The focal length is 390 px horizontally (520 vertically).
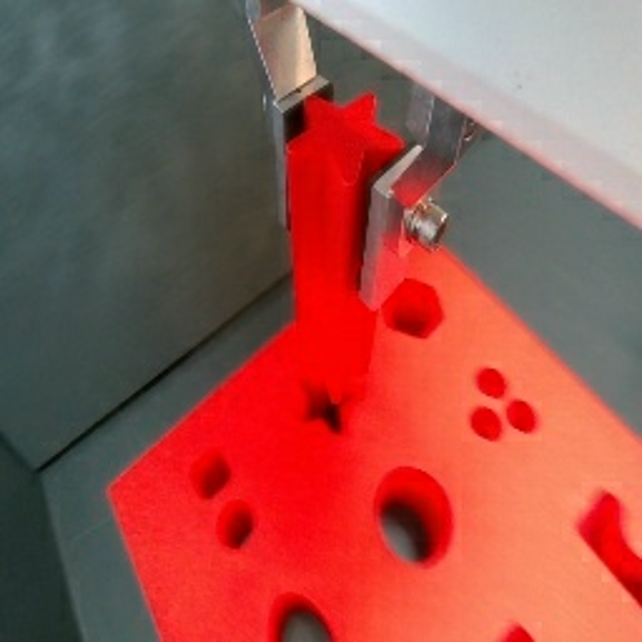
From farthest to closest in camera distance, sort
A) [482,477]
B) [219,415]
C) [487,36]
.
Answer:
[219,415], [482,477], [487,36]

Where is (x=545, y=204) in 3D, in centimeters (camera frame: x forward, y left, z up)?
(35.2, -21.0, 8.1)

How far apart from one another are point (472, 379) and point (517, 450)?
3.6cm

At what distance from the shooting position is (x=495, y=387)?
228mm

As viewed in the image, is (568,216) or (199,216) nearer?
(199,216)

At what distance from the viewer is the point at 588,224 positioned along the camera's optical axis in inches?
13.36

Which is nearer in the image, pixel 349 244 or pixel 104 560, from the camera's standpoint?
pixel 349 244

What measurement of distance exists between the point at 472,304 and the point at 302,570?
0.156 metres

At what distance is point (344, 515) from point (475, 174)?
28.7 cm

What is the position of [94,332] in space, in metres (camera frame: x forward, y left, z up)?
(0.264, 0.148, -0.004)

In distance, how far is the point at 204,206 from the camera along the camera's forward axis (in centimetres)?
28.7

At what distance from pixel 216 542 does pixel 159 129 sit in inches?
8.11

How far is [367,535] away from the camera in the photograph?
191mm

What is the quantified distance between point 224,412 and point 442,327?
135 millimetres

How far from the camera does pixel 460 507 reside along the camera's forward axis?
7.64 inches

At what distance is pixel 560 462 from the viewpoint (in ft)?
0.661

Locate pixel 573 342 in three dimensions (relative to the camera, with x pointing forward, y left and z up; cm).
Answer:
(29.0, -19.3, -1.0)

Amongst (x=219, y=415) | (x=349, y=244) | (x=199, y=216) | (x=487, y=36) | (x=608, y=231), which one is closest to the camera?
(x=487, y=36)

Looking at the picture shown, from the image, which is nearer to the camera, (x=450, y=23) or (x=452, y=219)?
(x=450, y=23)

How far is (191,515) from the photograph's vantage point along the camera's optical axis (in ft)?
0.648

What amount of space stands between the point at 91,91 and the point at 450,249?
0.279 m

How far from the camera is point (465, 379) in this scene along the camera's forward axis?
22.4 centimetres

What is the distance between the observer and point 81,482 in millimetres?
258
